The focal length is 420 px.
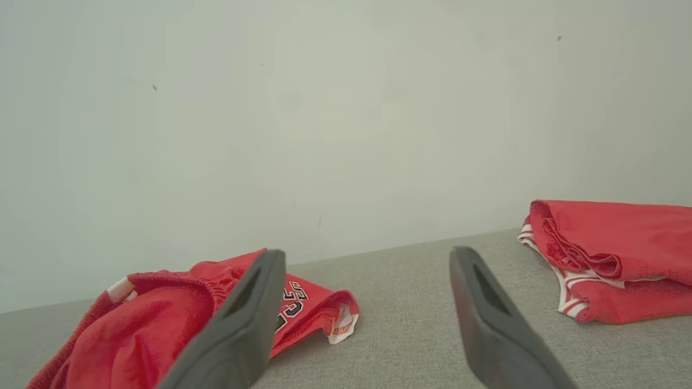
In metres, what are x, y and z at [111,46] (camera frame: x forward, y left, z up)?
(0.640, 0.328, 0.206)

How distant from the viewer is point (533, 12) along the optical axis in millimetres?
552

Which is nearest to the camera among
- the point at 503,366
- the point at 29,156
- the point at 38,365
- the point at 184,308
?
the point at 503,366

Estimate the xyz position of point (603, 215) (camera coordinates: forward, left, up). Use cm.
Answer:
(37.5, -24.6, -1.9)

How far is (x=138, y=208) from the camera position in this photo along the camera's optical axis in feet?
2.29

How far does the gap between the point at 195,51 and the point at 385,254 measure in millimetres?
397

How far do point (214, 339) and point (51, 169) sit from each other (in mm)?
763

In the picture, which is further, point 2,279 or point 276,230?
point 2,279

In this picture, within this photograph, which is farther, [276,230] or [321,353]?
[276,230]

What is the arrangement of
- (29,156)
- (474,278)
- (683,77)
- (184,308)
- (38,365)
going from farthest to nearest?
1. (29,156)
2. (683,77)
3. (38,365)
4. (184,308)
5. (474,278)

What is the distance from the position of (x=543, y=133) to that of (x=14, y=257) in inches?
35.35

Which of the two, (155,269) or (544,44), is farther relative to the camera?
(155,269)

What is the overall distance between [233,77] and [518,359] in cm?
61.7

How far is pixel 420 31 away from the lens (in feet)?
1.89

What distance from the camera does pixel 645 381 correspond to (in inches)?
8.65

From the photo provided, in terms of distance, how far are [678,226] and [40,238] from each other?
2.954ft

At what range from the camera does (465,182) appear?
615mm

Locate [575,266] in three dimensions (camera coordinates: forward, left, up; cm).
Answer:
(33.4, -19.7, -6.0)

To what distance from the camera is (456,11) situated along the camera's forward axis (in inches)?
22.27

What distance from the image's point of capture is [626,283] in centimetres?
28.2

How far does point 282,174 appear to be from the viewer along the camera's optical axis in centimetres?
65.1

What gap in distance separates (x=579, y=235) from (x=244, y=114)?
1.568 ft

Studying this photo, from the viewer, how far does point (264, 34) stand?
60.6 centimetres
